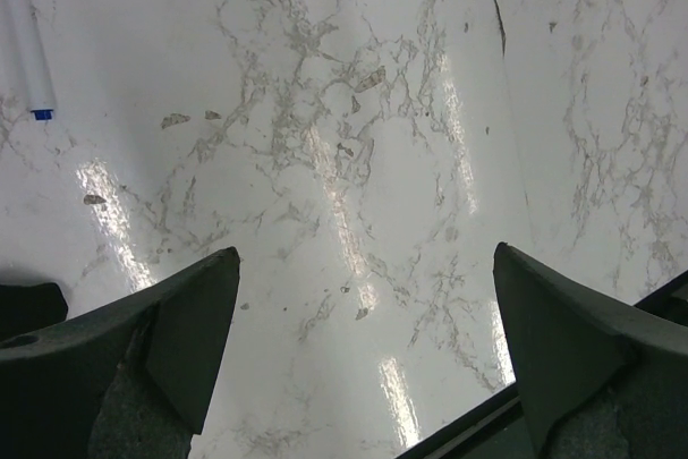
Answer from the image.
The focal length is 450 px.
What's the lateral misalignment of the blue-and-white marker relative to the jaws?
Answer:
left 169mm
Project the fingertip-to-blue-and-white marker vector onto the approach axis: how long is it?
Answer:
~116mm
